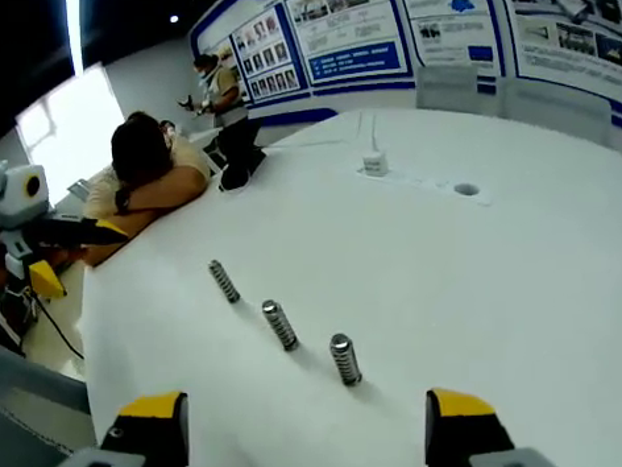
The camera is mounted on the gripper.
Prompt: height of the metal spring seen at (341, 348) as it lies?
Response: 6 cm

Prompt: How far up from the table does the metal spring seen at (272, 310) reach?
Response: 6 cm

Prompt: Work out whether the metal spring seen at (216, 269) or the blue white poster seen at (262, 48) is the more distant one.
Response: the blue white poster

